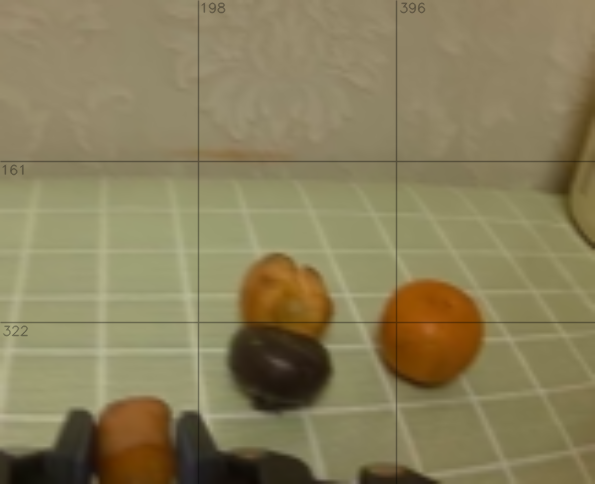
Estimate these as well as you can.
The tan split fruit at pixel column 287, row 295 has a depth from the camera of 24.1cm.
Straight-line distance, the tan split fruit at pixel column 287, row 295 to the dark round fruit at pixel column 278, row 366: 3.6cm.
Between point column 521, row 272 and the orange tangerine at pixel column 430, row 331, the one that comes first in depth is the orange tangerine at pixel column 430, row 331.
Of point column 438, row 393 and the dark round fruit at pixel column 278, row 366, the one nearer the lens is the dark round fruit at pixel column 278, row 366.
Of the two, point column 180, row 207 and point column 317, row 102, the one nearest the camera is point column 180, row 207.
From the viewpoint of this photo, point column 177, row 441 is 12.8cm away.
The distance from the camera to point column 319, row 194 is 37.2cm.
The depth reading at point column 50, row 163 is 36.1cm.
